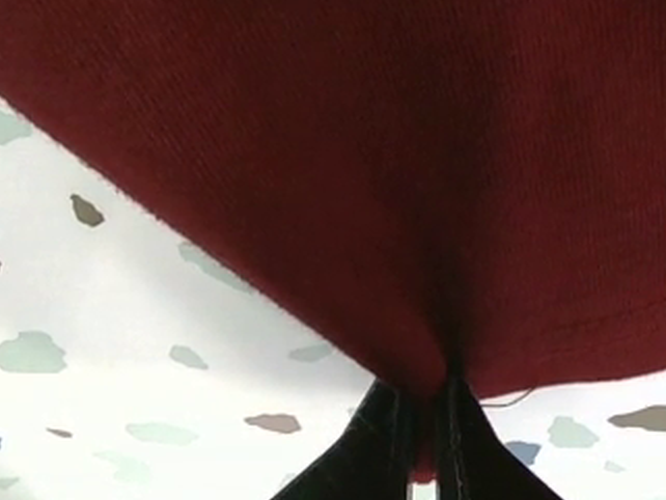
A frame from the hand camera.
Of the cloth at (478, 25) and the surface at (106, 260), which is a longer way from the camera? The surface at (106, 260).
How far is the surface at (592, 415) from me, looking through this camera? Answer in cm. 16.0 cm.
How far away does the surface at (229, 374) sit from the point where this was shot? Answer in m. 0.150 m from the camera.
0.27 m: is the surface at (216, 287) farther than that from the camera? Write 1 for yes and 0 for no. 0
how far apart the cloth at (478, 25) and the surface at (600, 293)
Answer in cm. Straight line: 5.3 cm.
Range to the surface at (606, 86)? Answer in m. Roughly 0.096 m.
